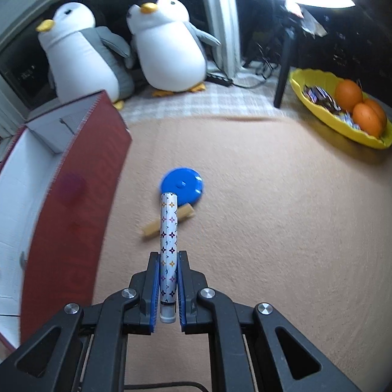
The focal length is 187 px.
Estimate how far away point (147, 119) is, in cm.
29.9
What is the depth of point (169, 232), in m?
0.111
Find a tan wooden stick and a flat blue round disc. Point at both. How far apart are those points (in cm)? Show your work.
Tan wooden stick: pixel (152, 230), depth ≈ 20.3 cm
Flat blue round disc: pixel (182, 185), depth ≈ 21.3 cm
Difference across the image ≈ 6.0 cm
Depth difference = 21.3 − 20.3 = 1.0 cm
Distance = √(difference across the image² + depth difference²) = √(6.0² + 1.0²) = 6.1 cm
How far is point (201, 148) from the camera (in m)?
0.247
